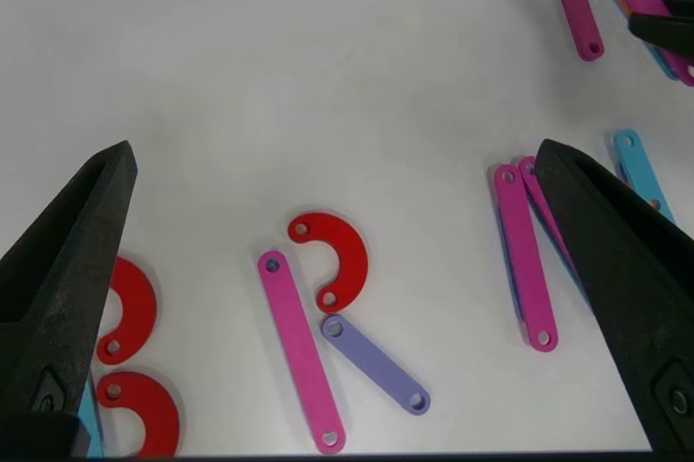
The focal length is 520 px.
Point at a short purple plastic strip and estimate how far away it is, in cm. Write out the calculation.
Position in the image: (345, 337)
Edges: (324, 319), (427, 410)
Size in the image = √((427 − 324)² + (410 − 319)²) = 137 px
True size ≈ 9.0 cm
Distance from the camera = focal length × true size / size in the image = 520 × 9.0 / 137 = 34.2 cm
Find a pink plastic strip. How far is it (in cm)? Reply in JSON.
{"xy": [274, 269], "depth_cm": 34.4}
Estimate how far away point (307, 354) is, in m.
0.33
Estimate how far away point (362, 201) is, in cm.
36.5
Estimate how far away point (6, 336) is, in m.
0.07
